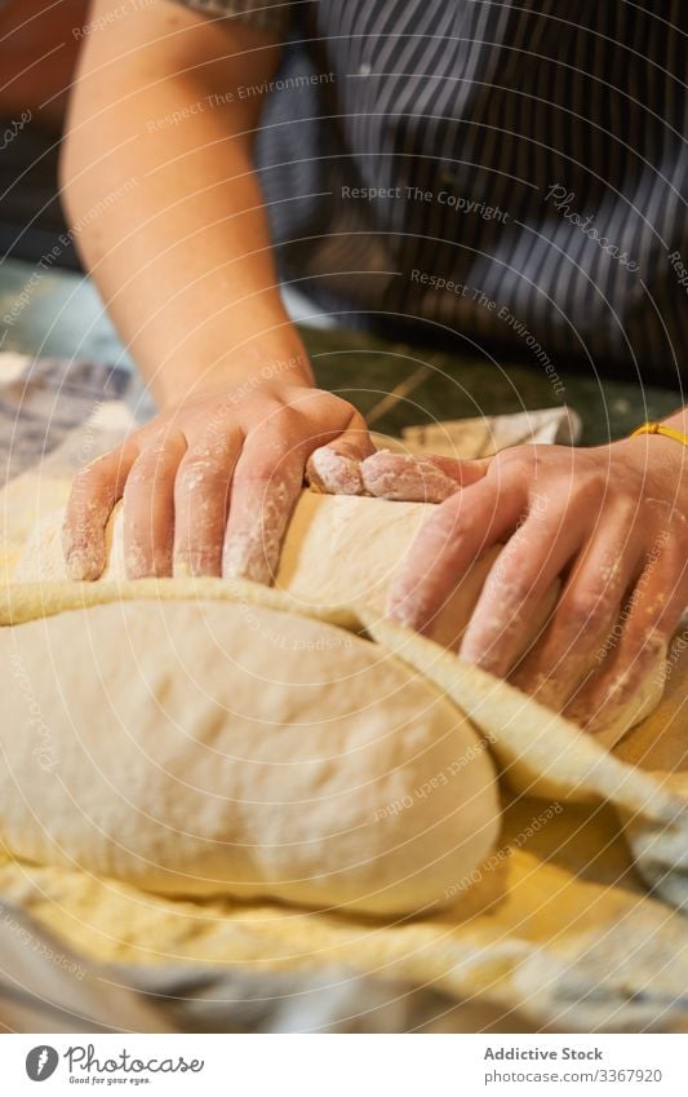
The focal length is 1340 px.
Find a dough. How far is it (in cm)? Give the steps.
Location: (311, 557)
Edge pixels: (29, 542), (555, 588)
Size in the image = sqrt((555 - 29)^2 + (588 - 542)^2) = 528 px
Physical size: about 27.0 cm
Depth = focal length * physical size / size in the image = 1340 * 27.0 / 528 = 68.5 cm
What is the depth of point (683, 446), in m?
0.752
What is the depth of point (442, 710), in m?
0.647
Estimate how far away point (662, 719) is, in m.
0.714
